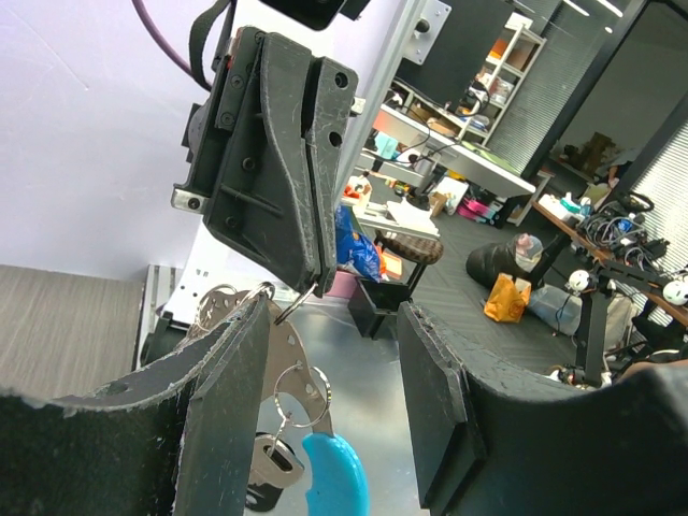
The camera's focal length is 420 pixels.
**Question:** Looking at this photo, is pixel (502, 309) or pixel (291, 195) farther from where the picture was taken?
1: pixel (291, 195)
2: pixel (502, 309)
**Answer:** 2

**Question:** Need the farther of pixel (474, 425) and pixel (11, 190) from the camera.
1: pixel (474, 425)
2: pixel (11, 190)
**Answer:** 2

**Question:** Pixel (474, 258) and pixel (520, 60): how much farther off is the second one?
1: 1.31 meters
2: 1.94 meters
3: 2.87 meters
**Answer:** 1

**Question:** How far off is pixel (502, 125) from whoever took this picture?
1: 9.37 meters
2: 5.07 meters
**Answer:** 2

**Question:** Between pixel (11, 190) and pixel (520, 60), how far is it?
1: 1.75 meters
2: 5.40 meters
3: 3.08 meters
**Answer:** 2

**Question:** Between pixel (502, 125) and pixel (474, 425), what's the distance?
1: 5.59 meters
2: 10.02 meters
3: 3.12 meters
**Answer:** 1

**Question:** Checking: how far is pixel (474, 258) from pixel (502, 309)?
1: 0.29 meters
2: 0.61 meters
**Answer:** 2

